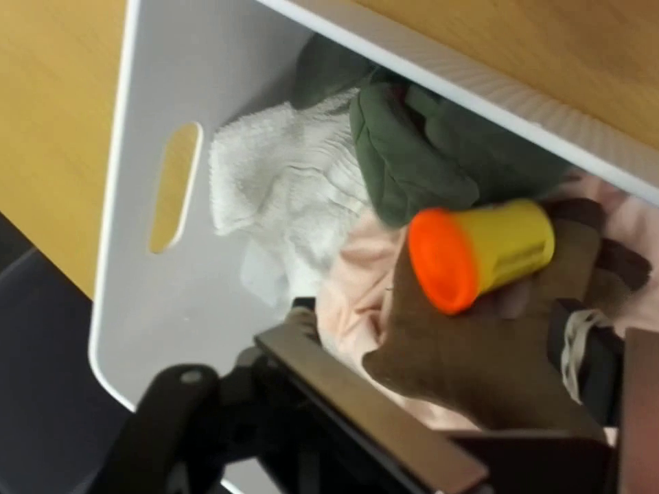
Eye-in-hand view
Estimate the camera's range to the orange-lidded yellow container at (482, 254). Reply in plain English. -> Relative to the camera, the orange-lidded yellow container at (482, 254) sits at a depth of 8.3 inches.
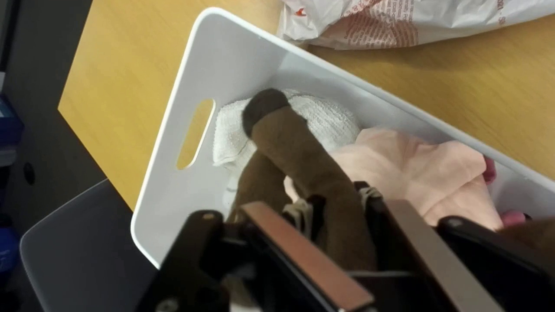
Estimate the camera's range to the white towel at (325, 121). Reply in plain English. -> Relative to the camera, the white towel at (325, 121) sits at a depth of 14.0 inches.
